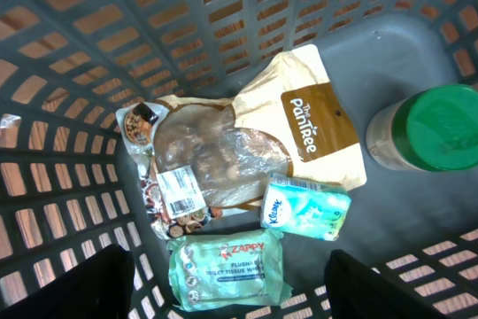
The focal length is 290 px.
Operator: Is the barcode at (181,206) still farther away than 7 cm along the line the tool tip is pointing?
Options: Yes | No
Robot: Yes
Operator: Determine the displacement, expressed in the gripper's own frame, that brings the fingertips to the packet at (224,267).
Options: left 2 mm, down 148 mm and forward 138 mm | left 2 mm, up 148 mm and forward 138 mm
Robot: left 2 mm, down 148 mm and forward 138 mm
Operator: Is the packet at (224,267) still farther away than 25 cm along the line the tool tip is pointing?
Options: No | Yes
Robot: No
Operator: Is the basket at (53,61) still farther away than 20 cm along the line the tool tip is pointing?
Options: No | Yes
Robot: No
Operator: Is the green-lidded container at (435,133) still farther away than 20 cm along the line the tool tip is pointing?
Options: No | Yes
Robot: No
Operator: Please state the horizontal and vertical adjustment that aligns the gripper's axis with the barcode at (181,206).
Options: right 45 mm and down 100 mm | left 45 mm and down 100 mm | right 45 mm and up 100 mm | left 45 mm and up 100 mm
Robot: left 45 mm and down 100 mm
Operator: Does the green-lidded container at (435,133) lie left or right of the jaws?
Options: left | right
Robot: right
